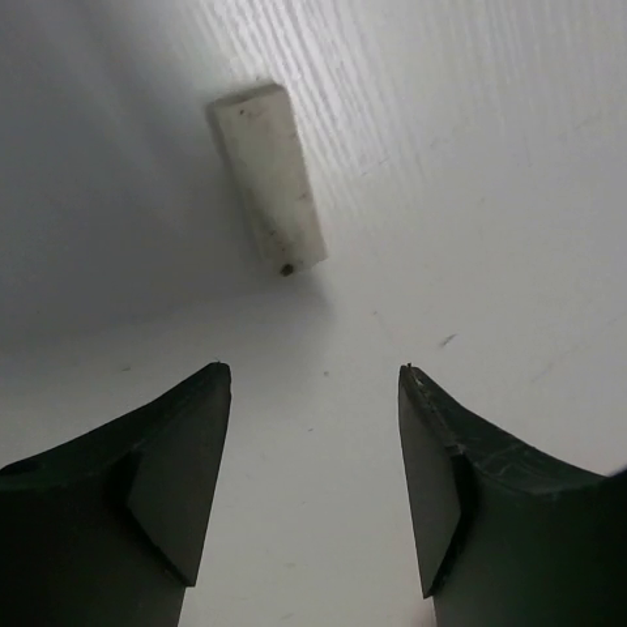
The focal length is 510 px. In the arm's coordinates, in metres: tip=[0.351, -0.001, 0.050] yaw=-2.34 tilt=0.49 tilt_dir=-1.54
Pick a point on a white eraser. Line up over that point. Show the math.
White eraser: pixel (256, 123)
Going straight down, the gripper lands at: (274, 307)
Error right in the picture: about -0.003 m
Error up in the picture: about 0.065 m
Picture right, in the arm's axes = (cos(yaw), sin(yaw)) = (cos(-2.34), sin(-2.34)) = (-0.696, -0.718)
Picture up, in the arm's axes = (-sin(yaw), cos(yaw)) = (0.718, -0.696)
Move = error right * picture right + error up * picture up = -0.003 * (-0.696, -0.718) + 0.065 * (0.718, -0.696) = (0.049, -0.043) m
Target = tip + move = (0.351, -0.001) + (0.049, -0.043) = (0.400, -0.044) m
Distance to move = sqrt(0.049^2 + (-0.043)^2) = 0.065 m
Lined up already (within 0.02 m)? 0.065 >= 0.02, so no
